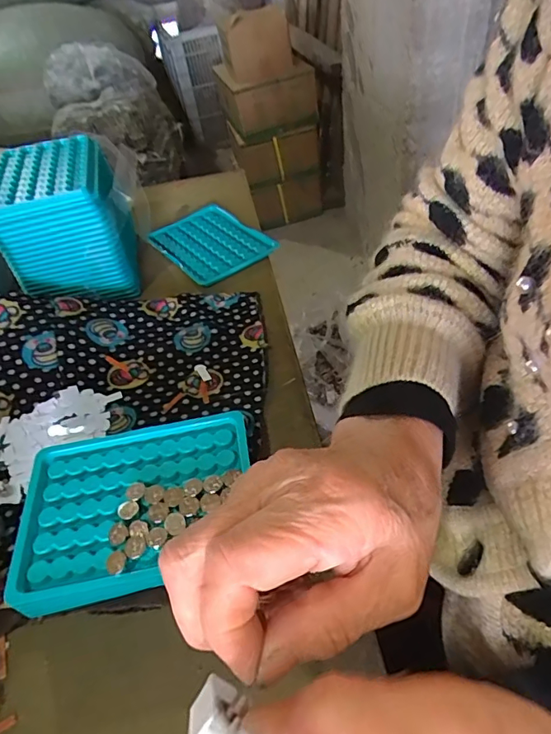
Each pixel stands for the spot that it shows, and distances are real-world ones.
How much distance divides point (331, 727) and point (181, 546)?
2.63 inches

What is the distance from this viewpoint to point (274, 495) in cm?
16.3

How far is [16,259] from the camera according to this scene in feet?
1.342

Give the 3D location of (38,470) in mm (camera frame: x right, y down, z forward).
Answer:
(-145, 63, 296)

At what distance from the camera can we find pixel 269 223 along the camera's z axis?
1.922 metres

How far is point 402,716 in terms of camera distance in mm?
133

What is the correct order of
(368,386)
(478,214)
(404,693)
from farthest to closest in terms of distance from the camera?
(478,214) → (368,386) → (404,693)

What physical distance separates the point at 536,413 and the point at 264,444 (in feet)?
0.550

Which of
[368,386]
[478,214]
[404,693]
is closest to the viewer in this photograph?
[404,693]

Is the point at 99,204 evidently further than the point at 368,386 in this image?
Yes

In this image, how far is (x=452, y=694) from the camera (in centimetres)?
14.0

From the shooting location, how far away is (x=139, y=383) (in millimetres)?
378

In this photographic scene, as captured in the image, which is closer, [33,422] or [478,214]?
[478,214]

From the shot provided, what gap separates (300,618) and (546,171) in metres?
0.211

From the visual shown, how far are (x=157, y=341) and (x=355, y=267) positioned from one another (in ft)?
4.431

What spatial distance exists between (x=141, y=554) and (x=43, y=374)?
18.9 cm

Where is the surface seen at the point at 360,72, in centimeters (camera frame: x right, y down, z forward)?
(24.4, -85.0, 139.9)

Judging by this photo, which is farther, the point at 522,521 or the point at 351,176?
the point at 351,176

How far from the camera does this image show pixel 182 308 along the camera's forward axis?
1.393 ft

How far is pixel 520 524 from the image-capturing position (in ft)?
0.676

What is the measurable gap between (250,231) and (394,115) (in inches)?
44.45

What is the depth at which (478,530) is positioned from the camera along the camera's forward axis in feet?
0.902

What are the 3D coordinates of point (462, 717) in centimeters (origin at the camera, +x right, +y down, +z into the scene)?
(5.1, 9.6, 13.4)
